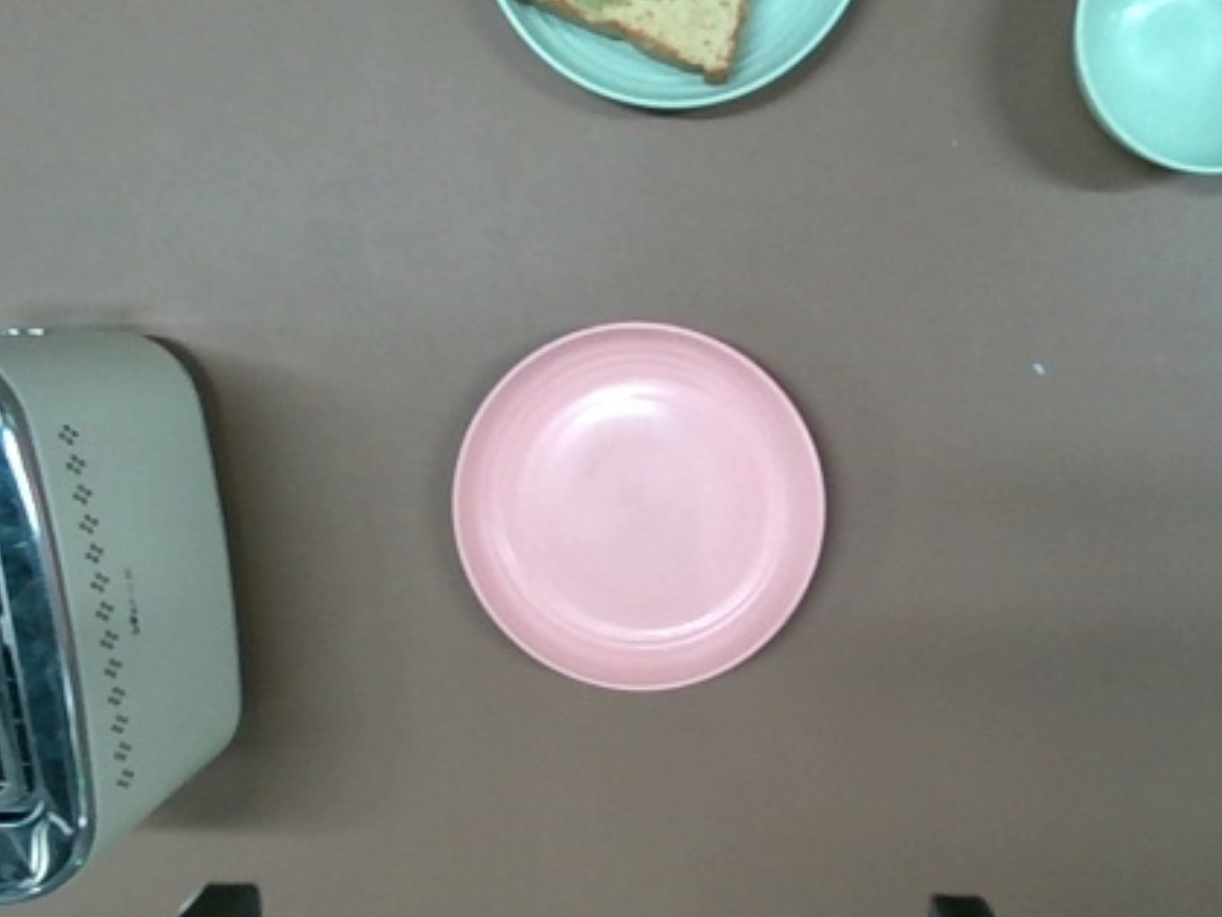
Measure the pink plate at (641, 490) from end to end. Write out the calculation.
Real size ~ 20.0 cm
Edge pixels: (455, 506), (824, 506)
Size in pixels = 824 - 455 = 369 px
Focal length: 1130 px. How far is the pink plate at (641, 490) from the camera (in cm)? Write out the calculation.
Distance = focal length * real size / size in pixels = 1130 * 20.0 / 369 = 61.2 cm
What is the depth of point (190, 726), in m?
0.57
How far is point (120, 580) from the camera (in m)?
0.52
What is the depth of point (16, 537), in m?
0.46
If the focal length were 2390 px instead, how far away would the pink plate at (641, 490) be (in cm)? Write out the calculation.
Distance = focal length * real size / size in pixels = 2390 * 20.0 / 369 = 129.5 cm
